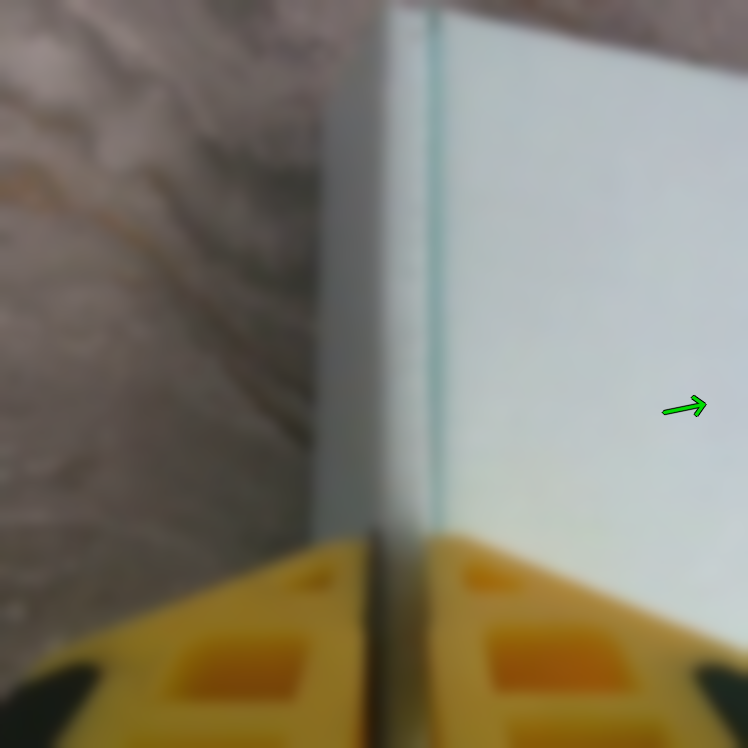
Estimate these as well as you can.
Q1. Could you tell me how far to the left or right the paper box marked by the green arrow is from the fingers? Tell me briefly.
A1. 0.043m to the right, roughly.

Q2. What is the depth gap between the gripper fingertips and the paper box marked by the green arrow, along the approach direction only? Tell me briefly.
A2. 0.027m ahead.

